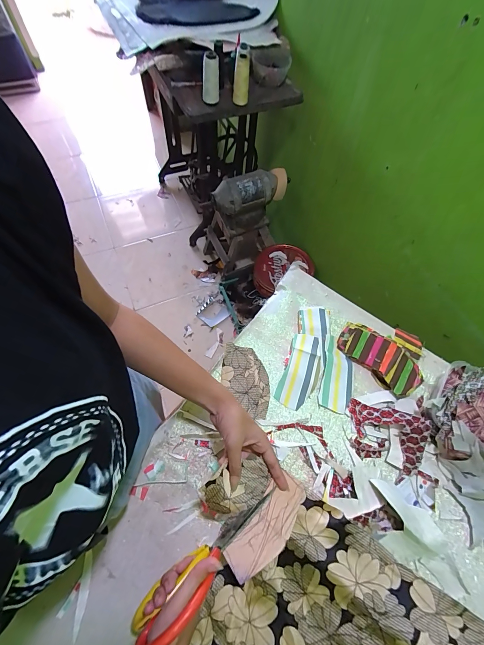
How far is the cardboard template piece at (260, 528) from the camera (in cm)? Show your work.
Opposite edges: (302, 488), (234, 576)
True size: about 14.7 cm
Apparent size = sqrt((302 - 234)^2 + (576 - 488)^2) = 111 px
Focal length: about 290 px
Depth = focal length * true size / apparent size = 290 * 14.7 / 111 = 38.4 cm
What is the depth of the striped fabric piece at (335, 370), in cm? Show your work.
Opposite edges: (332, 336), (321, 406)
True size: about 12.5 cm
Apparent size = sqrt((332 - 321)^2 + (406 - 336)^2) = 71 px
Depth = focal length * true size / apparent size = 290 * 12.5 / 71 = 51.1 cm
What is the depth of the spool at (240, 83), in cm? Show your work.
Opposite edges: (242, 56), (240, 106)
True size: about 14.5 cm
Apparent size = sqrt((242 - 240)^2 + (106 - 56)^2) = 50 px
Depth = focal length * true size / apparent size = 290 * 14.5 / 50 = 84.1 cm
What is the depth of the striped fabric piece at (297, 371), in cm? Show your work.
Opposite edges: (313, 336), (288, 408)
True size: about 13.4 cm
Apparent size = sqrt((313 - 288)^2 + (408 - 336)^2) = 76 px
Depth = focal length * true size / apparent size = 290 * 13.4 / 76 = 51.1 cm
